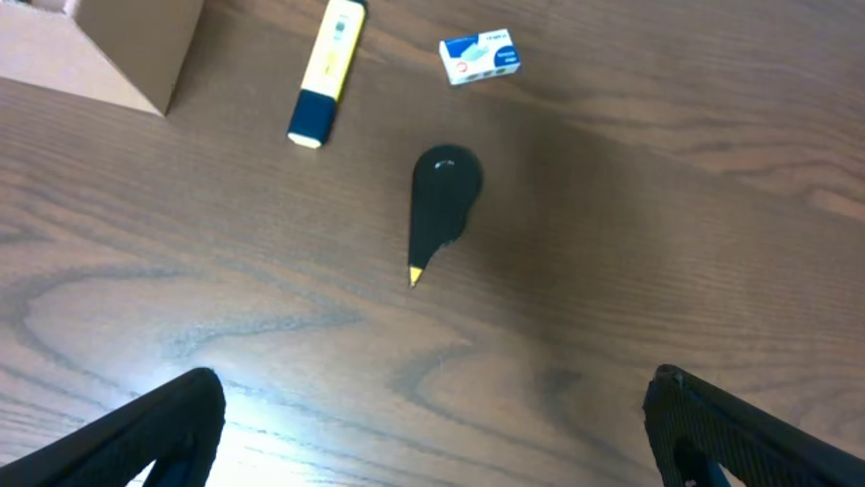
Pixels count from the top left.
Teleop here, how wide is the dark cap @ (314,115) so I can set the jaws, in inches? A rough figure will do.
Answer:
1 in, roughly.
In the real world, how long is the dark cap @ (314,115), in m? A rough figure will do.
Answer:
0.04 m, roughly.
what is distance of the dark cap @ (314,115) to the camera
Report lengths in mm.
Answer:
The camera is 288 mm from the dark cap @ (314,115).
